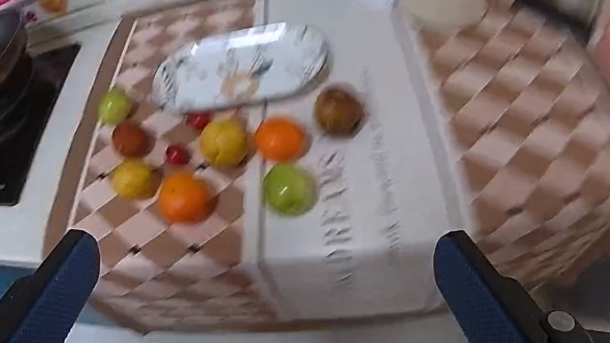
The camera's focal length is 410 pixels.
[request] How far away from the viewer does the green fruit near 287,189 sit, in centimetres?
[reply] 46.6 cm.
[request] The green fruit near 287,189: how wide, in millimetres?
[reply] 66 mm.
